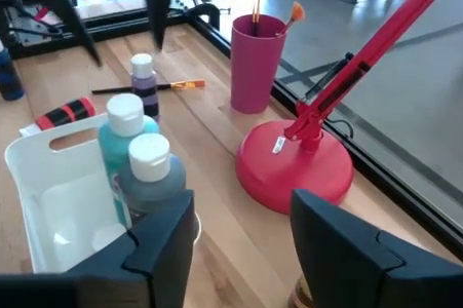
Query: To blur out the darker blue bottle at (153, 177) for privacy, which half of the image should I blur, right or left?
Result: left
Query: Once the image is turned upside down by a half-turn rotation, is the pink cup at (253, 65) on the right or left of the darker blue bottle at (153, 177)?
Result: left
Query: Suppose the wrist-camera picture is spun 180 degrees. Of the pink cup at (253, 65) or the darker blue bottle at (153, 177), which ends up closer to the image's bottom?
Result: the pink cup
